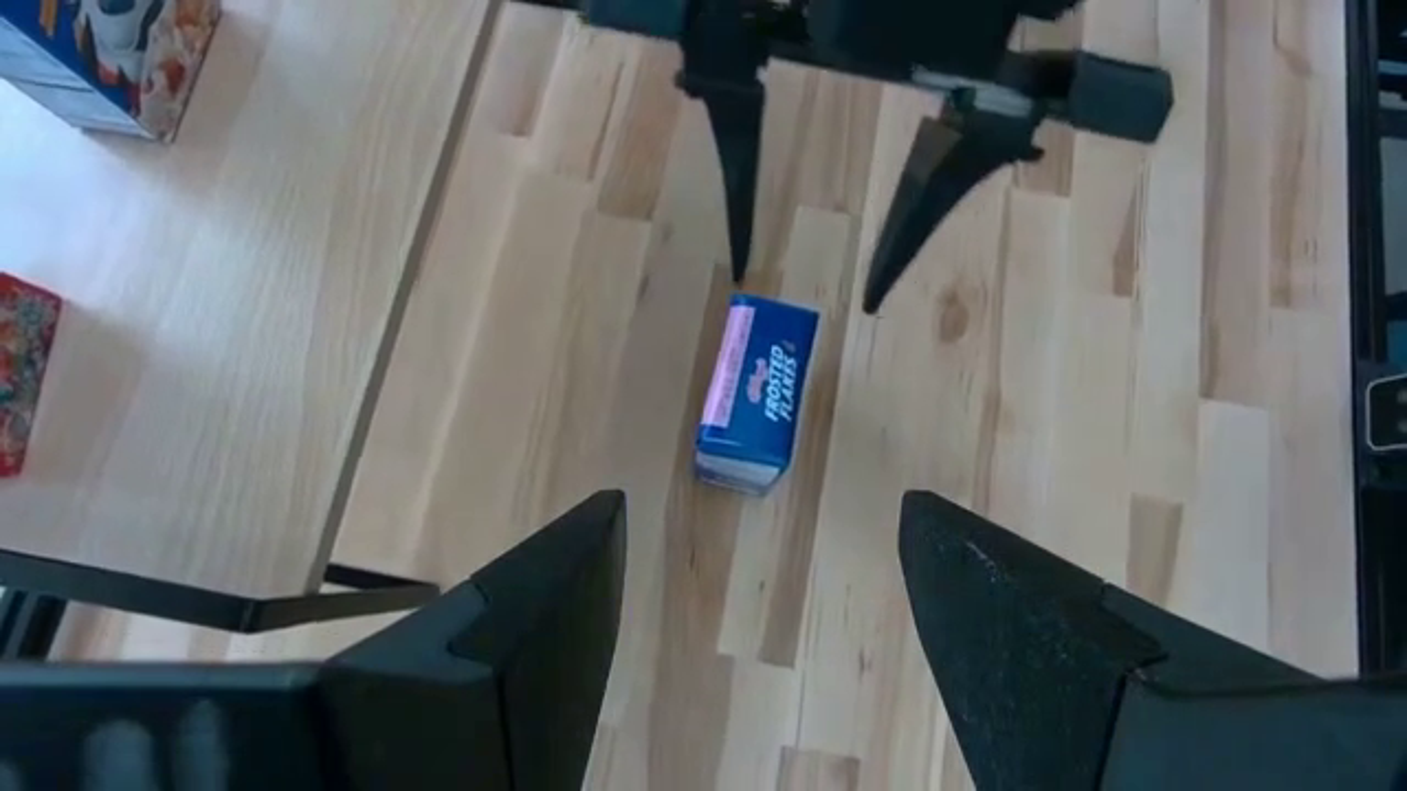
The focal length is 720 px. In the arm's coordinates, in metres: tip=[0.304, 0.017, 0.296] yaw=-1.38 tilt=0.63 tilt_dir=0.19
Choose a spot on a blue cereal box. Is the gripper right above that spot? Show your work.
Blue cereal box: pixel (744, 440)
Going straight down, the gripper lands at: (729, 584)
Gap right in the picture ≈ 0.004 m
Gap up in the picture ≈ 0.055 m
Picture right, in the arm's axes = (cos(yaw), sin(yaw)) = (cos(-1.38), sin(-1.38)) = (0.190, -0.982)
Picture up, in the arm's axes = (-sin(yaw), cos(yaw)) = (0.982, 0.190)
Move = gap right · picture right + gap up · picture up = 0.004 · (0.190, -0.982) + 0.055 · (0.982, 0.190) = (0.055, 0.007) m
Goal = tip + move = (0.304, 0.017) + (0.055, 0.007) = (0.359, 0.024) m
Length of the move = √(0.055² + 0.007²) = 0.055 m
Lined up (within 0.02 m)? 0.055 ≥ 0.02, so no
